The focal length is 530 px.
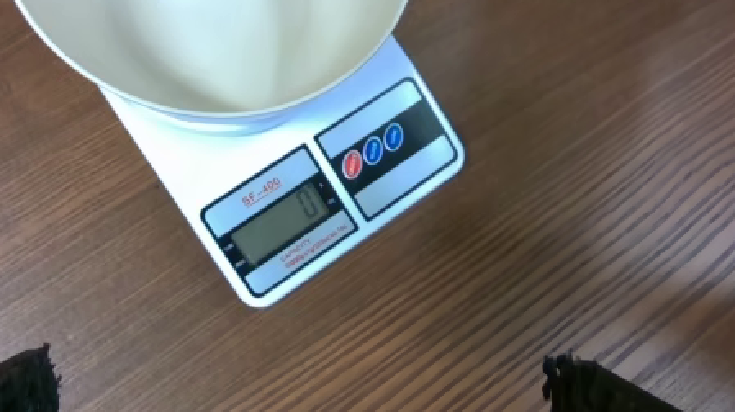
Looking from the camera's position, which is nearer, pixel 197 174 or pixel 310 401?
pixel 197 174

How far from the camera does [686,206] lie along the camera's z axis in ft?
1.199

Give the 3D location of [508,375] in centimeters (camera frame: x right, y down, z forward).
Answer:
(8.1, 9.9, 32.2)

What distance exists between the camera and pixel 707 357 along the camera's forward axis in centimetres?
35.7

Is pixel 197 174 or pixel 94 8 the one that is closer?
pixel 94 8

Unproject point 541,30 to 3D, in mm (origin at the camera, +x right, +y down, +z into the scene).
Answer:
(111, -114, 354)

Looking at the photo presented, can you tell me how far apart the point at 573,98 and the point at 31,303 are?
34.2 cm

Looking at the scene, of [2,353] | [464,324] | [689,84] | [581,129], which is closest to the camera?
[2,353]

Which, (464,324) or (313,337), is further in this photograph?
(464,324)

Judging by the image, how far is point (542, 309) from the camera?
0.332 metres

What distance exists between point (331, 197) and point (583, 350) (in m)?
0.182

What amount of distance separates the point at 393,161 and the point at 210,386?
0.158 meters

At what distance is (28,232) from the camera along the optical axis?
0.263 metres

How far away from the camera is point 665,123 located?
1.210 ft

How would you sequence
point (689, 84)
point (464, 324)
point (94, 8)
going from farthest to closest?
1. point (689, 84)
2. point (464, 324)
3. point (94, 8)

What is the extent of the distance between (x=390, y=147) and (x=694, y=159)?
0.711ft

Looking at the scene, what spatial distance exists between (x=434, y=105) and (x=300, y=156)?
0.083 meters

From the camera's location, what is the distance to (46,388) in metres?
0.088

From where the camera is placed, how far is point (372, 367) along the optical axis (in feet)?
0.991

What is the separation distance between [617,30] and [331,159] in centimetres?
22.4

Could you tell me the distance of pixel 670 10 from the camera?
0.381 meters

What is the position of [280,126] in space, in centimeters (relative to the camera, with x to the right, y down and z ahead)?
(-4.6, -4.2, 27.8)

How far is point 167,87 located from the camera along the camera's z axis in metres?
0.247
